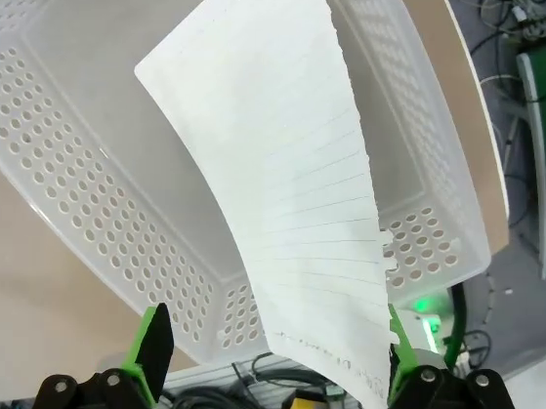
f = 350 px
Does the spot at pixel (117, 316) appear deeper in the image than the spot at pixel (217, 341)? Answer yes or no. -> Yes
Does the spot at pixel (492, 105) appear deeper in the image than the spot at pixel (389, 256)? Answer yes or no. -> Yes
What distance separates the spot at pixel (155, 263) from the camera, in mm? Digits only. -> 242
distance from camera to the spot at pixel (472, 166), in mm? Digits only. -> 231
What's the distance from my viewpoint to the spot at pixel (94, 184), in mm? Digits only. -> 217
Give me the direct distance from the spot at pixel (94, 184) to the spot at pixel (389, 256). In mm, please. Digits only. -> 204
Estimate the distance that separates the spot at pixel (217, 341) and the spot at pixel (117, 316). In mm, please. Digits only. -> 150
